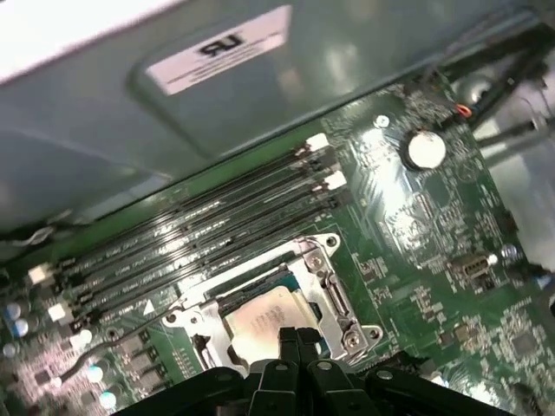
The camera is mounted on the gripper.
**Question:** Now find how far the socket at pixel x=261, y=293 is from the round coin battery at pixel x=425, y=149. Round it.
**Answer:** 0.11 m.

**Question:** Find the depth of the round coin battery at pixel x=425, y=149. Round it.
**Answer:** 0.18 m.

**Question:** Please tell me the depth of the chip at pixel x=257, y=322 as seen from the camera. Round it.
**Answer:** 0.18 m.

